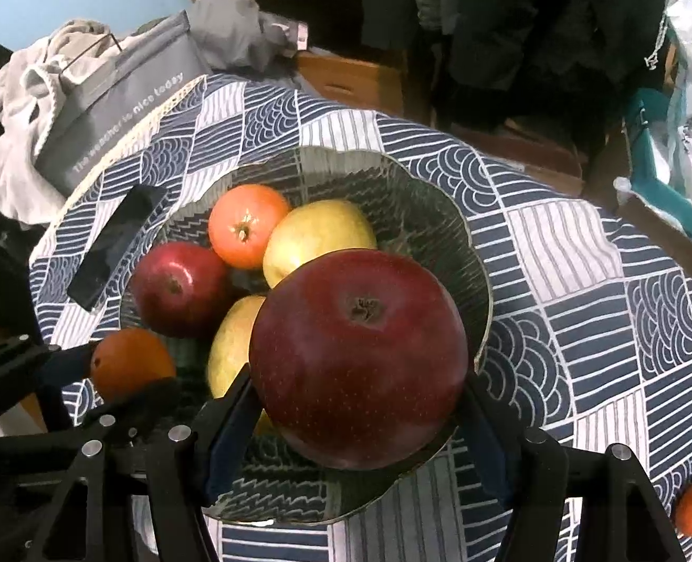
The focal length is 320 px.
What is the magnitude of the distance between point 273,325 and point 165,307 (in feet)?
0.43

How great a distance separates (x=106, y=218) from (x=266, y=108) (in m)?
0.23

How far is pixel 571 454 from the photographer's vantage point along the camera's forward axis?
0.203 ft

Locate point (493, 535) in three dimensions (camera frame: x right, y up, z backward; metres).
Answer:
(0.075, -0.131, -0.115)

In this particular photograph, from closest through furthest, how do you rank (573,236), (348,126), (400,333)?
(400,333)
(573,236)
(348,126)

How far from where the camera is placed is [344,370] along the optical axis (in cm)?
7.5

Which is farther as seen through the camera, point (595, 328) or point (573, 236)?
point (573, 236)

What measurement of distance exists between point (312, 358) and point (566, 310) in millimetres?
166

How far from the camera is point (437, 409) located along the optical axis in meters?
0.08

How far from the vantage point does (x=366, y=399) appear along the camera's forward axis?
7.5cm

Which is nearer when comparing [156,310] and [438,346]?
[438,346]

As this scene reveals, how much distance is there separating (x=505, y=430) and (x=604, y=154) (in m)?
0.56

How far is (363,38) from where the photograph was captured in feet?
1.47

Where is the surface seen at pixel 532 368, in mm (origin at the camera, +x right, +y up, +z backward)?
(103, -48, -153)

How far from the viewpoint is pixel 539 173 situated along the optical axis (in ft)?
1.61

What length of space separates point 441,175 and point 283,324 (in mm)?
196

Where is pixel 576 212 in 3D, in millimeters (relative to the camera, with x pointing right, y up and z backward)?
(162, 49, -183)

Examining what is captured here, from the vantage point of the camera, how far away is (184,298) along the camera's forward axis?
7.17 inches

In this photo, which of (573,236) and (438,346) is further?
(573,236)

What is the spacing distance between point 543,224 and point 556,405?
0.389ft

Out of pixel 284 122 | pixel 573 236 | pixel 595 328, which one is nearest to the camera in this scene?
pixel 595 328

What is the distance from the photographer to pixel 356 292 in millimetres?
83

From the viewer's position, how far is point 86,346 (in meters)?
0.13
